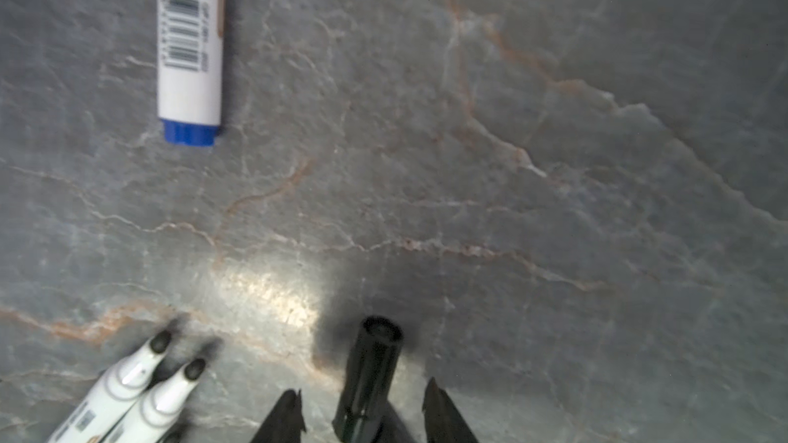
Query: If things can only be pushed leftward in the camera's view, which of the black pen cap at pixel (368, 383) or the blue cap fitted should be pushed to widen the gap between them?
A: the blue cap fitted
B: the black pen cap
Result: A
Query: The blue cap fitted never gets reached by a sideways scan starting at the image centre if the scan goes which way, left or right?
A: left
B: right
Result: B
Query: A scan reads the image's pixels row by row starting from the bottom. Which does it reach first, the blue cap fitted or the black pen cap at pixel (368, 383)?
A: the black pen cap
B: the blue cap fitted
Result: A
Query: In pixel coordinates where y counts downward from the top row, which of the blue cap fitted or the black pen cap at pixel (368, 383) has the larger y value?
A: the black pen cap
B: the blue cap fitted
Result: A
